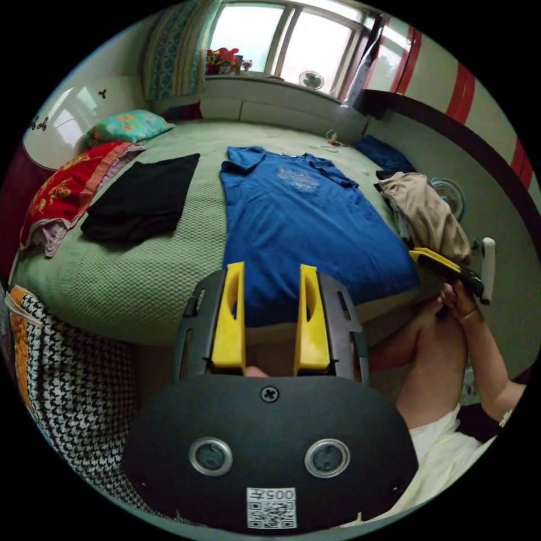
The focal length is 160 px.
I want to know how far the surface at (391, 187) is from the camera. 55.1 centimetres
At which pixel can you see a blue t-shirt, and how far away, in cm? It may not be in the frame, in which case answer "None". (304, 225), 45.4 centimetres
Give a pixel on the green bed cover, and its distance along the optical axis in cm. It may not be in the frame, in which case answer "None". (136, 282), 28.1 centimetres
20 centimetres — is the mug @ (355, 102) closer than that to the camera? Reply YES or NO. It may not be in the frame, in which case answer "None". None
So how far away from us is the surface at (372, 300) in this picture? 43.5 centimetres
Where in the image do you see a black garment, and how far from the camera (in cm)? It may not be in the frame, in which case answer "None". (141, 196), 36.9 centimetres
